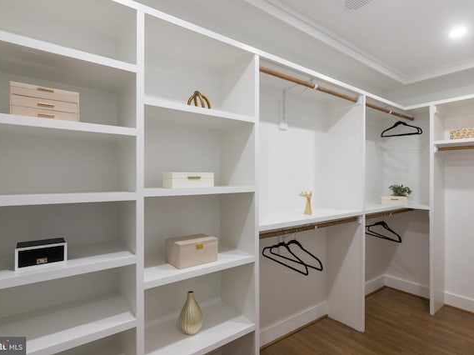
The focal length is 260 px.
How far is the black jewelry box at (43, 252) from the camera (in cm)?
102.5
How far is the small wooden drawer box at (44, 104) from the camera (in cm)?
101.9
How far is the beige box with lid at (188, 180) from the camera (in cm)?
138.8
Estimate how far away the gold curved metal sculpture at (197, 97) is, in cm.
152.1
